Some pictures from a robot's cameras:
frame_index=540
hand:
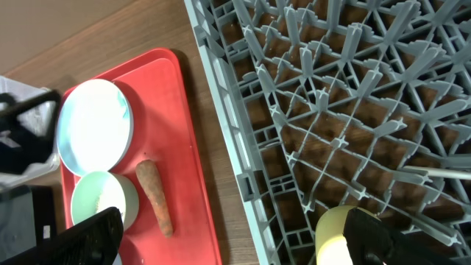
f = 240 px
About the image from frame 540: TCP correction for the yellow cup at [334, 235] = 3 inches to the right and 4 inches down
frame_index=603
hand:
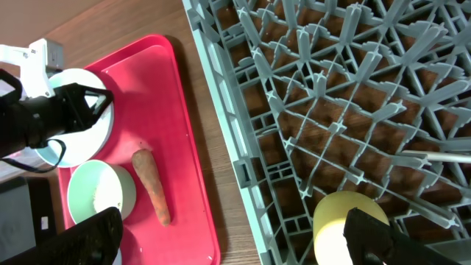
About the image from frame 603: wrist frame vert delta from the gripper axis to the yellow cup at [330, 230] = 3 inches down
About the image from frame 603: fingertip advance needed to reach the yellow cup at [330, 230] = 3 inches
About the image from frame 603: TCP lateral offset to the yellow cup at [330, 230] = 3 inches to the right
